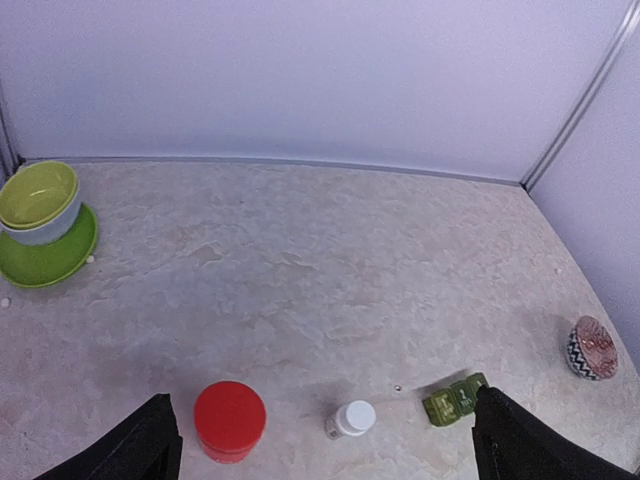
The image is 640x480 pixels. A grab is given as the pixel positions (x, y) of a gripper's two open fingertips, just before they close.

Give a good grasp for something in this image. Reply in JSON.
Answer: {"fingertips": [[182, 414], [274, 430]]}

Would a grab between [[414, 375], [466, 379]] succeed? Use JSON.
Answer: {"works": false, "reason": "finger_hits_object"}

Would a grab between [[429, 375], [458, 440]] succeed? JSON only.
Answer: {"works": true}

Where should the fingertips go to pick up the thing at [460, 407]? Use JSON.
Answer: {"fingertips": [[439, 384], [460, 424]]}

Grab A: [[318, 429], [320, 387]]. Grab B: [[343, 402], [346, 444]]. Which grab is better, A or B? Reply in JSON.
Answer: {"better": "B", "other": "misses"}

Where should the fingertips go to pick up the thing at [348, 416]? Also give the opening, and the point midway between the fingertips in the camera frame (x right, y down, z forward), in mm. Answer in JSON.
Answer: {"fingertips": [[333, 401], [363, 444]], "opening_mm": 53, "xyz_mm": [26, 175, 308]}

